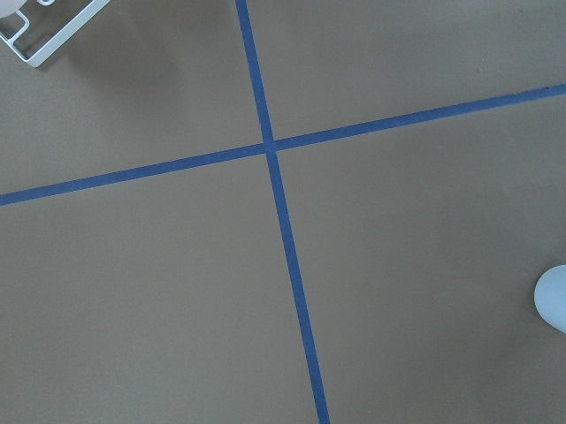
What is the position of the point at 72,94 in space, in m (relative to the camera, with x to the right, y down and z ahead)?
(-0.199, -0.114, 0.389)

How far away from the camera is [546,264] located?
379 mm

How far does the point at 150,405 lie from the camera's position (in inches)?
14.90

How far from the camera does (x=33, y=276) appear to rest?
0.38 meters

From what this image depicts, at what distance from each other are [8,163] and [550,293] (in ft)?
1.67

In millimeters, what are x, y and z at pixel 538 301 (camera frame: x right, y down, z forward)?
(231, 79, 372)

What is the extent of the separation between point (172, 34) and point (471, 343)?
0.40 metres

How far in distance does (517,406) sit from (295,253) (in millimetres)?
247

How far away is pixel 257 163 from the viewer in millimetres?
385

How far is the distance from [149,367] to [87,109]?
249 millimetres

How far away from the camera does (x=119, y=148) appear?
0.39m

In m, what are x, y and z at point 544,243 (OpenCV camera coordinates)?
(0.241, 0.027, 0.379)

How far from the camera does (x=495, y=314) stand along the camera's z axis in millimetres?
378

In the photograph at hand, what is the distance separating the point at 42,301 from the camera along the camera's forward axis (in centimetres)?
38.3

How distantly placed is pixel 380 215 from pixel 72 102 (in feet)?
1.01

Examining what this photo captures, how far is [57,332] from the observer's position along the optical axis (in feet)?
1.25

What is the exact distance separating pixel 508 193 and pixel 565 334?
5.48 inches

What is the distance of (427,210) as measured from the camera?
38.2 centimetres
